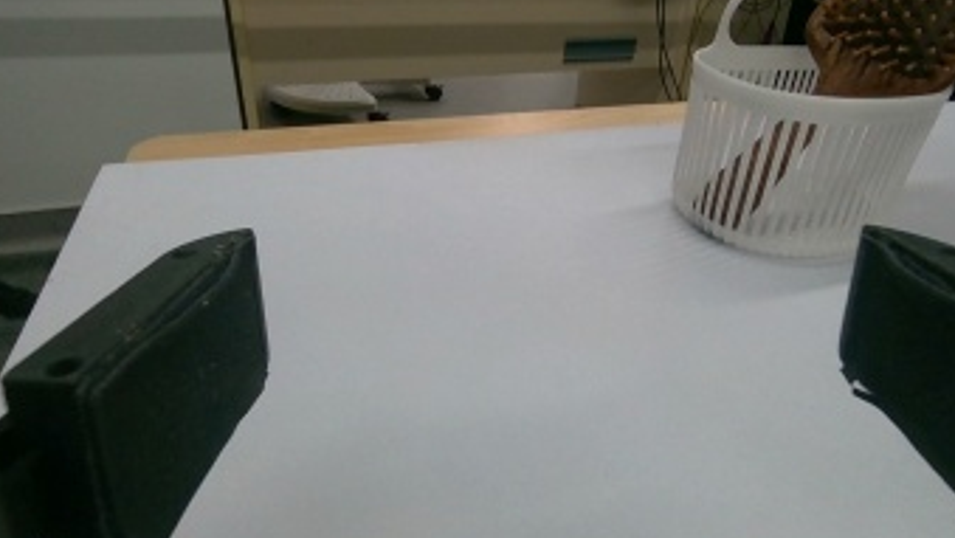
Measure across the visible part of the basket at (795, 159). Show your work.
Real span ≈ 12.8 cm
Edge pixels: (694, 57), (900, 185)
Span in pixels = sqrt((900 - 694)^2 + (185 - 57)^2) = 243 px
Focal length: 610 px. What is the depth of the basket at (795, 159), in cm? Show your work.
Distance from the camera = focal length * real span / span in pixels = 610 * 12.8 / 243 = 32.1 cm
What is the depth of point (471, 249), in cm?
32.7
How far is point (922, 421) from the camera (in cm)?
7.8
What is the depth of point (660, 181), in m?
0.41
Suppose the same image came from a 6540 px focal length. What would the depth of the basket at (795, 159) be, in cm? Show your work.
Distance from the camera = focal length * real span / span in pixels = 6540 * 12.8 / 243 = 344.5 cm
